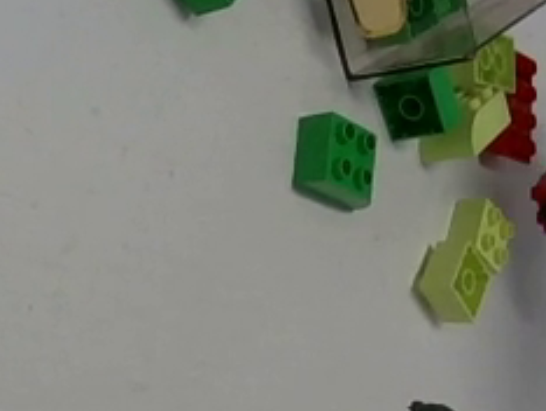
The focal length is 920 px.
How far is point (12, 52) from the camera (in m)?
0.303
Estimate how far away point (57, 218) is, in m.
0.316
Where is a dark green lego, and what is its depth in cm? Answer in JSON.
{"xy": [416, 101], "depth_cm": 44.9}
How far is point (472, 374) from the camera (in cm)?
52.9
